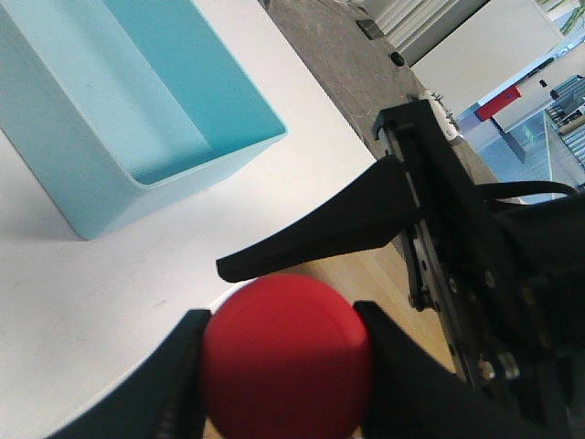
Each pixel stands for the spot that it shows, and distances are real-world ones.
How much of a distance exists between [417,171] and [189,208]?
12.95 inches

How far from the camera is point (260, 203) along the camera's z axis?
543mm

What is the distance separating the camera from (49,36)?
45.2 cm

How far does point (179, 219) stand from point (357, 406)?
1.257 ft

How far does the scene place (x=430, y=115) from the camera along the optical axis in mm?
179

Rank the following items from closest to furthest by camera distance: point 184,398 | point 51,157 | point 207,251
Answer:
point 184,398 < point 51,157 < point 207,251

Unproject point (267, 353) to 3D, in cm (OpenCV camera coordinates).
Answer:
(-0.5, 3.0, 8.7)

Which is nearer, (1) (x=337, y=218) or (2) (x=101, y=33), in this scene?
(1) (x=337, y=218)

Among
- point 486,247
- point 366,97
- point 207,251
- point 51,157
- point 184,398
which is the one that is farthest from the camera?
point 366,97

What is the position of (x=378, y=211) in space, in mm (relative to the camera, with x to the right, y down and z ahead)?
(31, 5, 161)

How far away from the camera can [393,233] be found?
168mm

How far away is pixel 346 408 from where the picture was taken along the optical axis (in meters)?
0.08

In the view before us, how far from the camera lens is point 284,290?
0.09m

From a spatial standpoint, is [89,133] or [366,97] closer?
[89,133]

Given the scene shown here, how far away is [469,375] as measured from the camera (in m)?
0.16

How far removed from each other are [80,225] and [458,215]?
313mm

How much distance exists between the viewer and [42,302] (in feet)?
1.07

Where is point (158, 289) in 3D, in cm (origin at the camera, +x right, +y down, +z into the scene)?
(-11.8, 7.9, 39.4)

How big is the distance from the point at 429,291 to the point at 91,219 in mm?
279

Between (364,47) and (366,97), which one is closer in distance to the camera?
(366,97)

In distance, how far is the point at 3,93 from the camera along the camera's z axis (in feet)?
1.20

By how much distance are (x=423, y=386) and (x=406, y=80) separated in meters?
1.25

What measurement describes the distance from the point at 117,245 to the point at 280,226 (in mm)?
207
